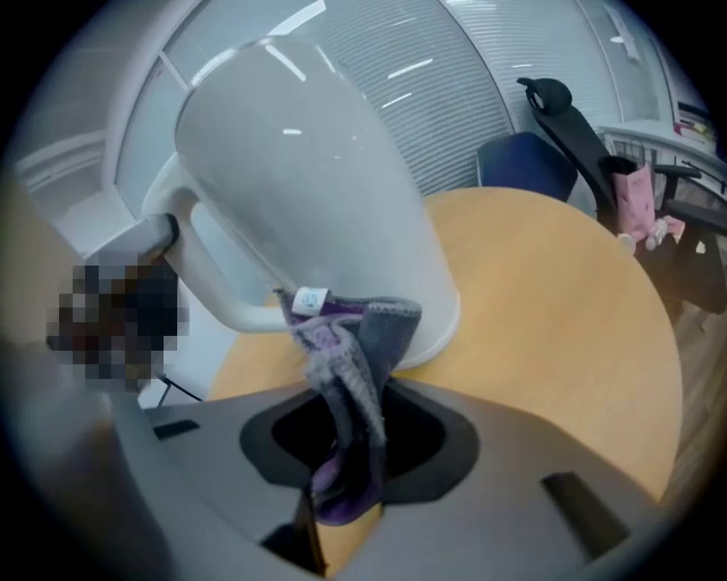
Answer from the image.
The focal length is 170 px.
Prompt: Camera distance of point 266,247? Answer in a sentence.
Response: That's 3.5 inches.

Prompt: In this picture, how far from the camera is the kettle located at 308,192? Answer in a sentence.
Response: It's 2.7 inches away.

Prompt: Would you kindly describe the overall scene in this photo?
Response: A gripper is at the bottom of a fisheye view, with a grey and purple cloth at its jaws. A large white vessel with a handle stands on a round wooden table. Behind it are windows or glass panels with blinds, and an office chair is off to the right.

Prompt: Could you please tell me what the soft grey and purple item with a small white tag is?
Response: A folded cloth

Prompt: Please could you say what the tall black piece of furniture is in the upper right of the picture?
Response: It is a black office chair with a headrest.

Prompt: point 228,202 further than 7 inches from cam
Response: No.

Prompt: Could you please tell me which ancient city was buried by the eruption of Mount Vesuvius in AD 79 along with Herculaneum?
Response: Pompeii

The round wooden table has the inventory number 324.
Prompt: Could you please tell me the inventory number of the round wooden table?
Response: 324

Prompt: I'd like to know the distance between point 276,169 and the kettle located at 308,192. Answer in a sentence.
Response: I'd say 0.7 inches.

